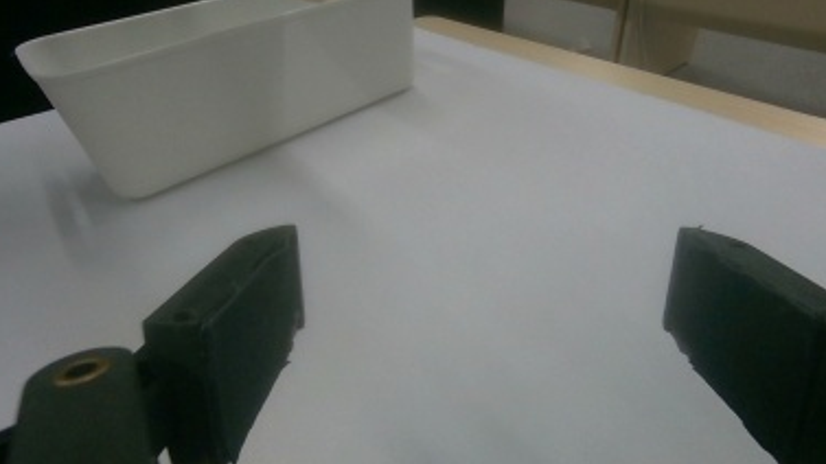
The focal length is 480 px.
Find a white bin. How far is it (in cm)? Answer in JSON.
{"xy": [226, 77], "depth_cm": 32.5}
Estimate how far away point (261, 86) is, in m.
0.345
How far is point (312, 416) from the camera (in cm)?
20.0
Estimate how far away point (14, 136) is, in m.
0.417
